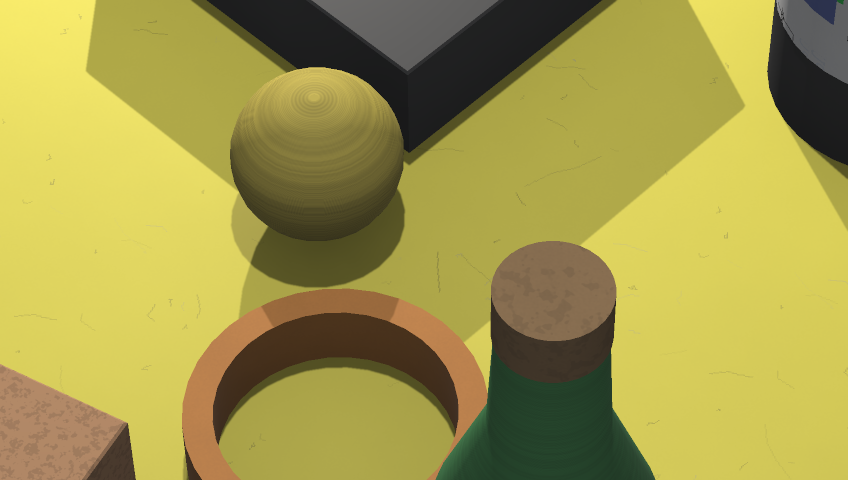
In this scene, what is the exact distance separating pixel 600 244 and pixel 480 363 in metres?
0.062

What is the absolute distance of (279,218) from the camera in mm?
1065

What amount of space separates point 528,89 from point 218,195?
0.114 metres

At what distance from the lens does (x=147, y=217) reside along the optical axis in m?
1.101

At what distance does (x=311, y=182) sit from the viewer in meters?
1.053

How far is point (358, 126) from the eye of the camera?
1.057 meters

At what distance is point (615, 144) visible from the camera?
3.668 ft

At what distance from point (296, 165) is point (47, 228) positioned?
3.86 inches

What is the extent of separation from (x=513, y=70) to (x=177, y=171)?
0.121 meters

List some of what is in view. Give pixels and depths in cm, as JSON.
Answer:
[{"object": "ball", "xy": [317, 154], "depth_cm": 105.2}]

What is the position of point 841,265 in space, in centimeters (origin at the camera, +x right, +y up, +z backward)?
(13.7, -0.8, -108.6)

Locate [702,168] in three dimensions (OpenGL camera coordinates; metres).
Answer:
(0.093, 0.024, -1.111)

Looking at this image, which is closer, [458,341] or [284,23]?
[458,341]

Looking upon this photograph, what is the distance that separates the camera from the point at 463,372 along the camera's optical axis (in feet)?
3.383

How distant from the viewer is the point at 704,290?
1080 millimetres

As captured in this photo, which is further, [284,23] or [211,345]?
[284,23]

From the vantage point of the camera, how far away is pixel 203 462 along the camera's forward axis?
1.011 meters

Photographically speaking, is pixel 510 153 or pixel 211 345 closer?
pixel 211 345
